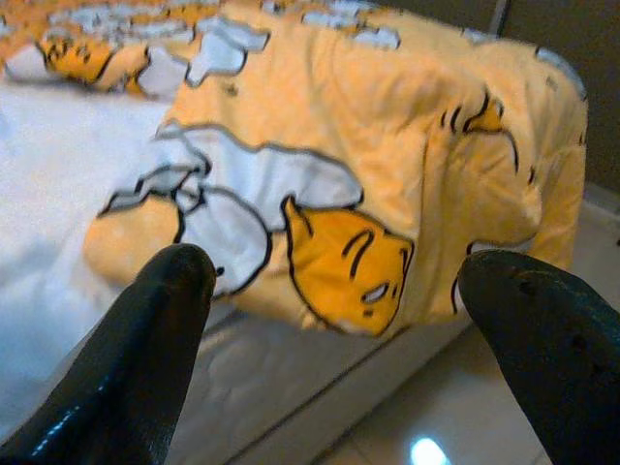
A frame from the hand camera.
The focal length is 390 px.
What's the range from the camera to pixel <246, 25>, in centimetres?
About 55.1 cm.
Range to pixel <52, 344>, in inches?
11.8 in.
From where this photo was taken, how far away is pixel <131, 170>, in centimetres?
Its depth is about 37.7 cm.
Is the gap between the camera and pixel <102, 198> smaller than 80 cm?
Yes
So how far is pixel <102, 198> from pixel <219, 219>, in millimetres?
About 120 mm apart.
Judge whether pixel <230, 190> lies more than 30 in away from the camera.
No
